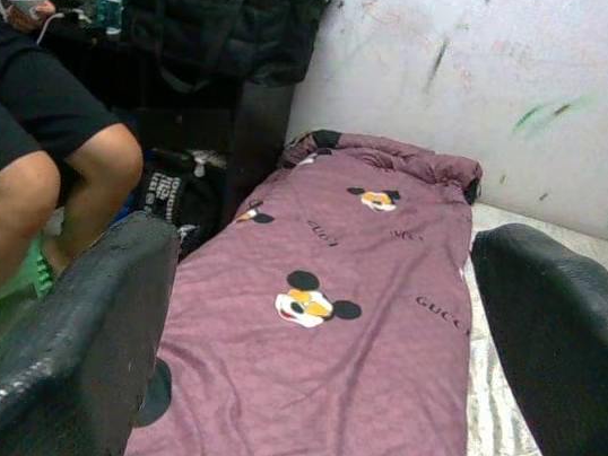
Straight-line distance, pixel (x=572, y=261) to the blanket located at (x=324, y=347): 57.8 centimeters.
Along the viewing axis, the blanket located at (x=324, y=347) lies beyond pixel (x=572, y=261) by 55.6 centimeters.
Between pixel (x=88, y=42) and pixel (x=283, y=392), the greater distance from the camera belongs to pixel (x=88, y=42).
